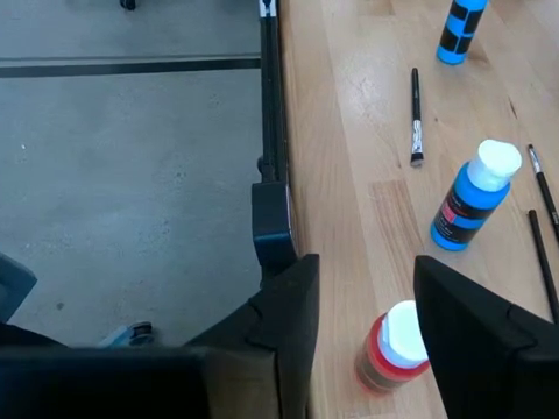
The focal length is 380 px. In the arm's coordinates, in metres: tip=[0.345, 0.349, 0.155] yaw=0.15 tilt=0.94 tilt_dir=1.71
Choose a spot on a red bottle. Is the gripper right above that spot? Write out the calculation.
Red bottle: pixel (390, 342)
Spot straight below the gripper: (349, 375)
Gap right in the image ≈ 0.014 m
Gap up in the image ≈ -0.004 m
Image right, in the arm's axes = (cos(yaw), sin(yaw)) = (cos(0.15), sin(0.15)) = (0.989, 0.149)
Image up, in the arm's axes = (-sin(yaw), cos(yaw)) = (-0.149, 0.989)
Move = gap right * image right + gap up * image up = 0.014 * (0.989, 0.149) + (-0.004) * (-0.149, 0.989) = (0.014, -0.002) m
Goal = tip + move = (0.345, 0.349) + (0.014, -0.002) = (0.359, 0.347) m
Distance to move = sqrt(0.014^2 + (-0.002)^2) = 0.014 m
Lined up (within 0.02 m)? 0.014 < 0.02, so yes
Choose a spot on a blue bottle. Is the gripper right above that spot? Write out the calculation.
Blue bottle: pixel (467, 199)
Spot straight below the gripper: (349, 375)
Gap right in the image ≈ 0.077 m
Gap up in the image ≈ 0.097 m
Image right, in the arm's axes = (cos(yaw), sin(yaw)) = (cos(0.15), sin(0.15)) = (0.989, 0.149)
Image up, in the arm's axes = (-sin(yaw), cos(yaw)) = (-0.149, 0.989)
Move = gap right * image right + gap up * image up = 0.077 * (0.989, 0.149) + 0.097 * (-0.149, 0.989) = (0.062, 0.107) m
Goal = tip + move = (0.345, 0.349) + (0.062, 0.107) = (0.407, 0.456) m
Distance to move = sqrt(0.062^2 + 0.107^2) = 0.124 m
Lined up (within 0.02 m)? 0.124 >= 0.02, so no
